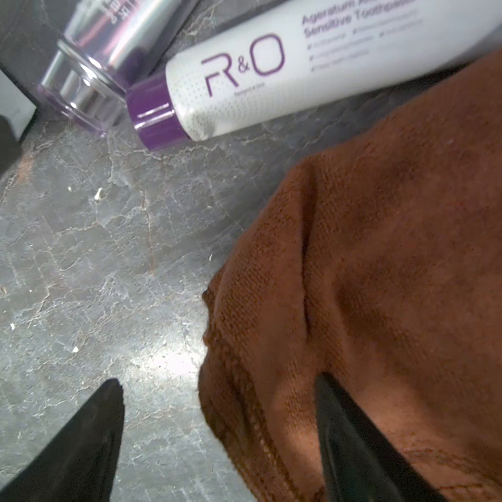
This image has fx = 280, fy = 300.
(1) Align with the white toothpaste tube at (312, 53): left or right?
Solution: right
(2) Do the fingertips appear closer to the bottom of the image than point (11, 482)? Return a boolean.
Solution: false
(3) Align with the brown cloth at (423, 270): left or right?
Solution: right
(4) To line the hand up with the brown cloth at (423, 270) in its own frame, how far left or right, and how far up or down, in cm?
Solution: right: 7.2 centimeters, up: 3.7 centimeters
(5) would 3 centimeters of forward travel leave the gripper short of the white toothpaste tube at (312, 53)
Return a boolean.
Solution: true
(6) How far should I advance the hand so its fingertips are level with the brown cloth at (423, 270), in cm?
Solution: 2.2 centimeters
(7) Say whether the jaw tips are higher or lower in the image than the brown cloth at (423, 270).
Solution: lower
